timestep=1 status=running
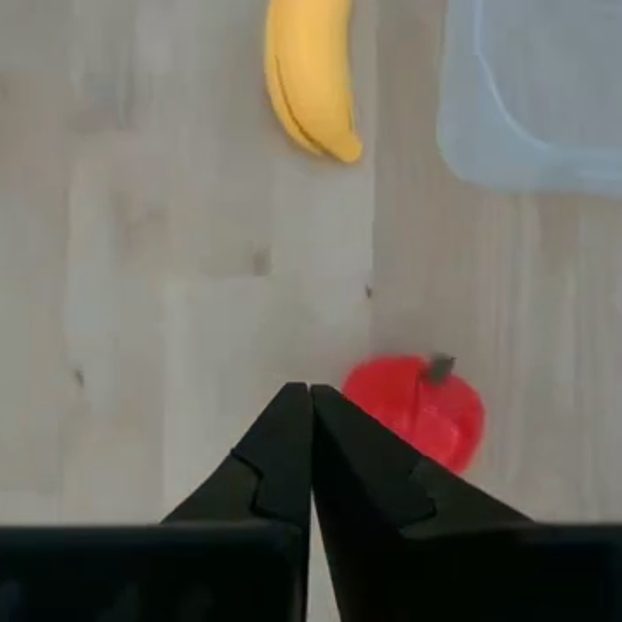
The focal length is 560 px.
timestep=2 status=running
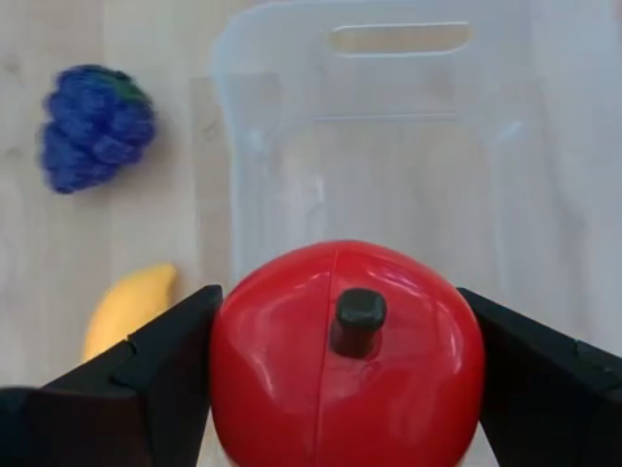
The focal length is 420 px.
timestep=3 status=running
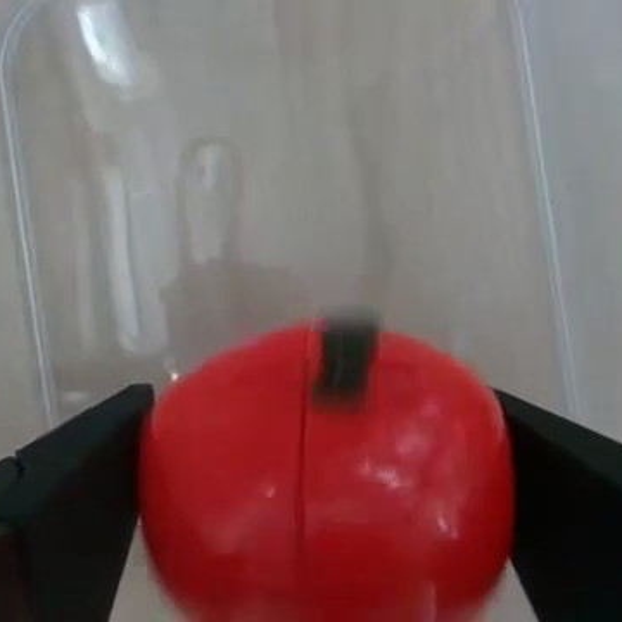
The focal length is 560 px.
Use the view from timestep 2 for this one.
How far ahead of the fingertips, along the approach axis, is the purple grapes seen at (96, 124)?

Around 9.1 cm to go.

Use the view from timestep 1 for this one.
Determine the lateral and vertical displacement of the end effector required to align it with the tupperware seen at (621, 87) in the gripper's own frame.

About 15.0 cm right and 6.7 cm up.

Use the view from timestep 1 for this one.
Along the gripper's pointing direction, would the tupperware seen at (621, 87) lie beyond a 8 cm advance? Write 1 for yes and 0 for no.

1

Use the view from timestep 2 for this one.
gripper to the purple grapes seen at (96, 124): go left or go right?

Going by the photo, left.

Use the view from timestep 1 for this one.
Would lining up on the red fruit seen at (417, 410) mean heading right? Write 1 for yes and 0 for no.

1

